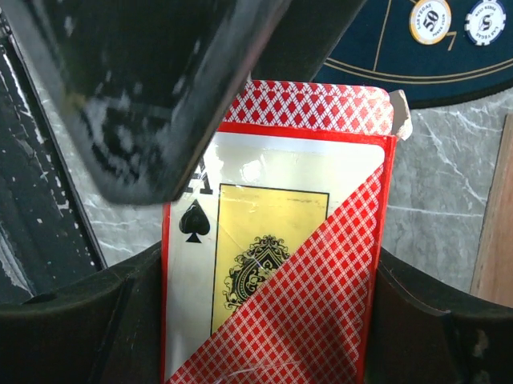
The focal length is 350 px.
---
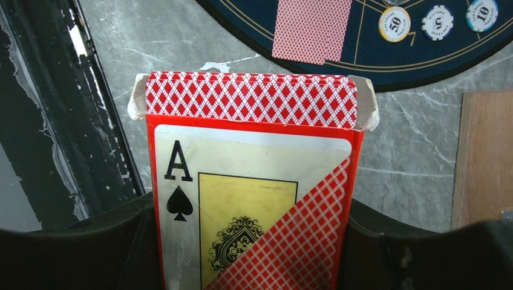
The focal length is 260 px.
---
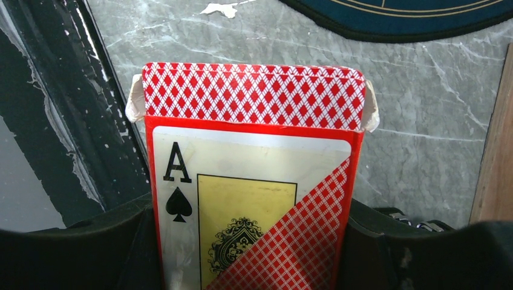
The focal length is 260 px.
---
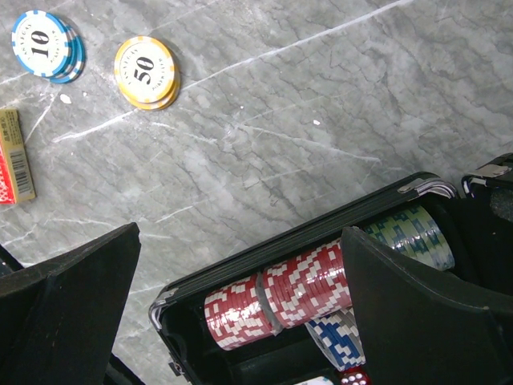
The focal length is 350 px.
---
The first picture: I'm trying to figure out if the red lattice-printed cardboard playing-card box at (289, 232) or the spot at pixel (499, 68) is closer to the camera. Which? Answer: red lattice-printed cardboard playing-card box at (289, 232)
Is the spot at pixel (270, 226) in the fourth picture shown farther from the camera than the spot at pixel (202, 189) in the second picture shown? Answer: yes
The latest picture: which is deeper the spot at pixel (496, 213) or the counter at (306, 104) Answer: counter at (306, 104)
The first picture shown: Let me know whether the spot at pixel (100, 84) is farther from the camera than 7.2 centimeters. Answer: no
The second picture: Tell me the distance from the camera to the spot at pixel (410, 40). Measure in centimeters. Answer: 31.6
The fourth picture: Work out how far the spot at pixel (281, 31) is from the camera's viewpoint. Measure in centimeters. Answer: 20.9
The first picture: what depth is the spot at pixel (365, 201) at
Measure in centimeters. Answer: 9.5
